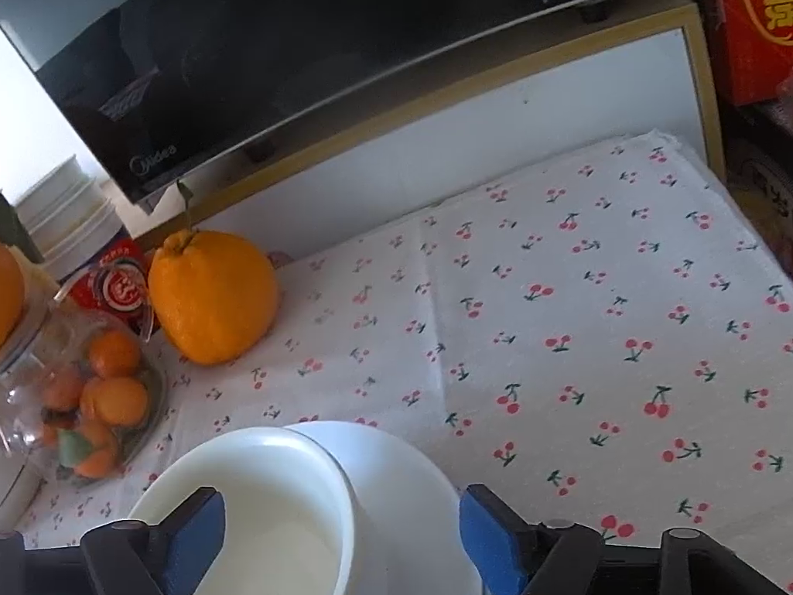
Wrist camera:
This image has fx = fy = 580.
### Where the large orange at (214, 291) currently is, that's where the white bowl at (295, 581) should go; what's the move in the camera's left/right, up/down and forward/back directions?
2.6 in left, 5.3 in up, 6.3 in forward.

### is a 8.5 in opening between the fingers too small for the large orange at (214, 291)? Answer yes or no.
No.

